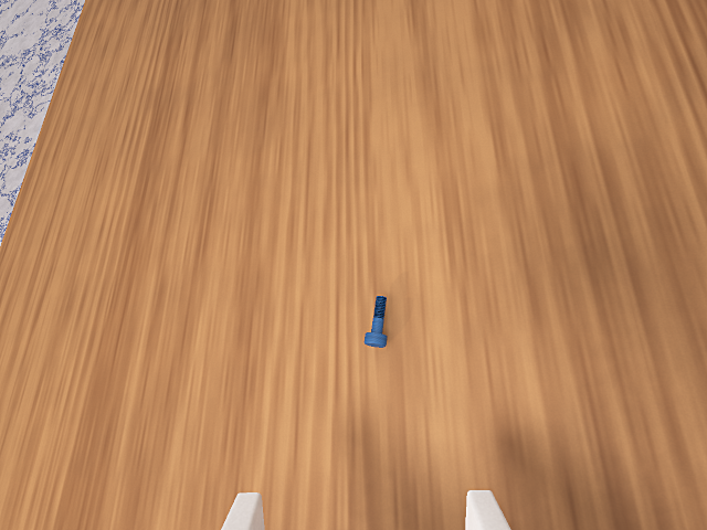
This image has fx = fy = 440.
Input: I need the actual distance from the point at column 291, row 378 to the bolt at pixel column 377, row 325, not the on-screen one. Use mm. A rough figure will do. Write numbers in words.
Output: fifty-seven millimetres
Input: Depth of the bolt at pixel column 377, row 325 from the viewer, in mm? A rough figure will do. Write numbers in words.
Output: two hundred twenty-two millimetres
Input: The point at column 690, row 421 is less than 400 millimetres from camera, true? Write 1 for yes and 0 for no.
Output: 1
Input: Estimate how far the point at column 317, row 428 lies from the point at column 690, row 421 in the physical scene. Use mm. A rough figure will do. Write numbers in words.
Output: one hundred sixty-one millimetres
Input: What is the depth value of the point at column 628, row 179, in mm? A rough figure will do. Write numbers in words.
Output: two hundred sixteen millimetres
